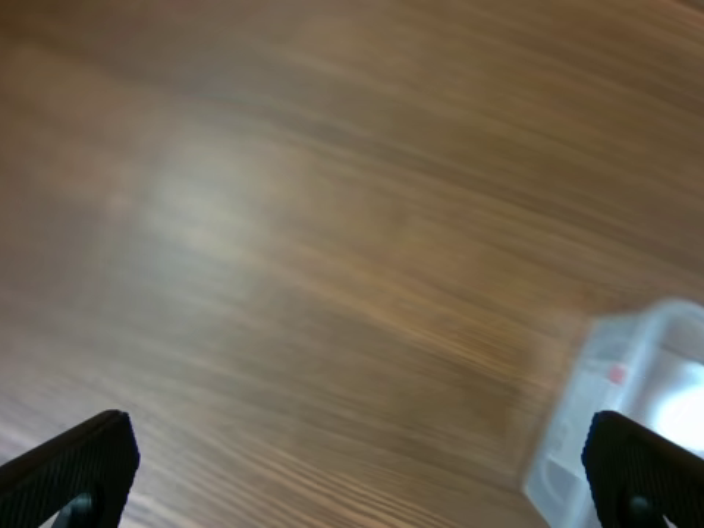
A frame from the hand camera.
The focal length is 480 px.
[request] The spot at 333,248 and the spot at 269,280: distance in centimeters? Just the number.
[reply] 5.9
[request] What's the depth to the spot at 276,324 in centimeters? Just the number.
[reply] 39.0
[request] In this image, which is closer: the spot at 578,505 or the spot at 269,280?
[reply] spot at 578,505
